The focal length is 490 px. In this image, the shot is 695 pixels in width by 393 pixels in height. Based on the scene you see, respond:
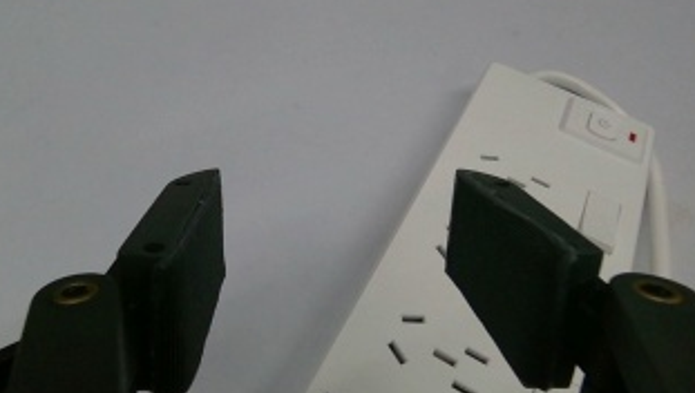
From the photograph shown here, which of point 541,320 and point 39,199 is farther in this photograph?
point 39,199

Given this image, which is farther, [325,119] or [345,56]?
[345,56]

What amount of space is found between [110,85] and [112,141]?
4.1 centimetres

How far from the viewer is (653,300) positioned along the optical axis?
0.073 m

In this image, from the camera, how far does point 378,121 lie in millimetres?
264

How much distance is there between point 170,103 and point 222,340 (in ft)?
0.430

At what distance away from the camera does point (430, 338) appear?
167mm

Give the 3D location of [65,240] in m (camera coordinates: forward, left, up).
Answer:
(0.191, 0.117, -0.018)

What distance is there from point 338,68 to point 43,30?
0.566 feet

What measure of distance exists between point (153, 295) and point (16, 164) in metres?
0.187

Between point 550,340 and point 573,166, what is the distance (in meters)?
0.169

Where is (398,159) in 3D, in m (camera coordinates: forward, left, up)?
(0.250, -0.025, 0.019)

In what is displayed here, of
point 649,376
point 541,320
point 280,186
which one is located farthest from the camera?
point 280,186

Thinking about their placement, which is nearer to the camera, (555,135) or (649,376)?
(649,376)

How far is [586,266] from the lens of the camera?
0.260 feet

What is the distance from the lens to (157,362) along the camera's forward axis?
0.241ft

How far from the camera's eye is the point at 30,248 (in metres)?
0.186

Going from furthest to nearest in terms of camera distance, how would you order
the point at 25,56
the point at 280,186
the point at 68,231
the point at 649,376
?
1. the point at 25,56
2. the point at 280,186
3. the point at 68,231
4. the point at 649,376

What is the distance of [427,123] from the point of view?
269 millimetres

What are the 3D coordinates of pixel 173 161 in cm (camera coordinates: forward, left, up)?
(22.4, 8.3, 1.6)

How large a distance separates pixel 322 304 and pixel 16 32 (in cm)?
23.6

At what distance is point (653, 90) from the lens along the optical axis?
12.73 inches

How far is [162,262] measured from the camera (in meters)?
0.071
